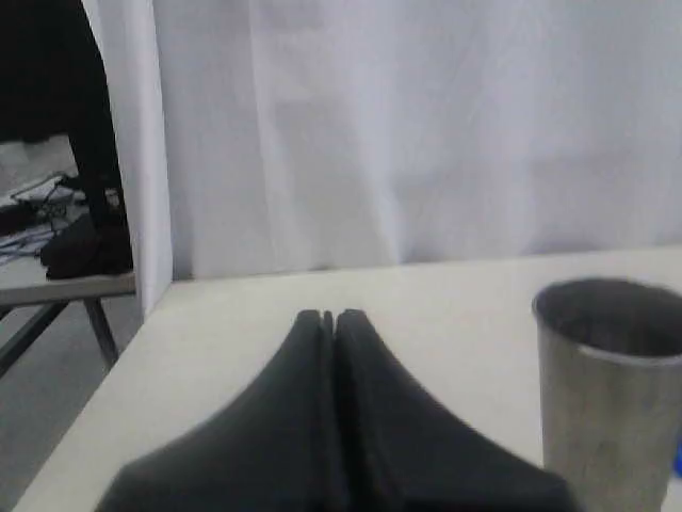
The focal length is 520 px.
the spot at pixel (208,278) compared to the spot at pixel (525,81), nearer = the spot at pixel (525,81)
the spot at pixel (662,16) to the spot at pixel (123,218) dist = 86.8 centimetres
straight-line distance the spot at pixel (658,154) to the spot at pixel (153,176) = 63.0 centimetres
